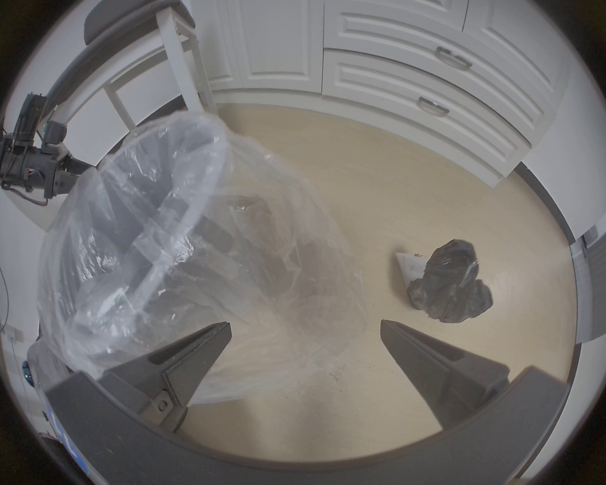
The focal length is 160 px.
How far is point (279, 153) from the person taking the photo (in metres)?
0.452

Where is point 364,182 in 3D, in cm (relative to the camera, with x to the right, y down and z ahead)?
(15.7, -15.7, 39.5)

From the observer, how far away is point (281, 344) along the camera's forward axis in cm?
24.5

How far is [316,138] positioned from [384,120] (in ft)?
0.942

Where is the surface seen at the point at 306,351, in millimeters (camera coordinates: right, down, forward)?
(4, 178, 241)

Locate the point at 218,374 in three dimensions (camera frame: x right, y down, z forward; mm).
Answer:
(-150, 230, 219)

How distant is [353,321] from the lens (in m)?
0.260

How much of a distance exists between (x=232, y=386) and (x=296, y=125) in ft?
2.498

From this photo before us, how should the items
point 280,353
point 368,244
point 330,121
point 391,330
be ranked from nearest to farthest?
point 391,330
point 280,353
point 368,244
point 330,121

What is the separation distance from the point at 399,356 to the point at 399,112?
0.694 meters

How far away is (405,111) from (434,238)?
1.497 feet

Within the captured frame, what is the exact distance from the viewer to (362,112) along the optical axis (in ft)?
1.660

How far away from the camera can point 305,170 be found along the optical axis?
0.413 meters

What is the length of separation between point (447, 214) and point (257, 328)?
0.527 meters

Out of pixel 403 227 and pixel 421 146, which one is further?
pixel 421 146

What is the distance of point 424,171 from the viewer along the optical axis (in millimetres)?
422

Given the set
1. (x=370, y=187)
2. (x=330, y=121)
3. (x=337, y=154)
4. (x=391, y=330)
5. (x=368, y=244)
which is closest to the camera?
(x=391, y=330)

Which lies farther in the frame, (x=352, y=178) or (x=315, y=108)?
(x=315, y=108)

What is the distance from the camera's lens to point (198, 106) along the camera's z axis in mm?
218

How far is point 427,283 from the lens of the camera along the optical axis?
7.27 inches

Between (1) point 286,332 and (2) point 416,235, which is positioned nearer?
(1) point 286,332

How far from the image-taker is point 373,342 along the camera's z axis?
0.797 ft

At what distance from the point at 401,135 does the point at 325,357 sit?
2.453ft
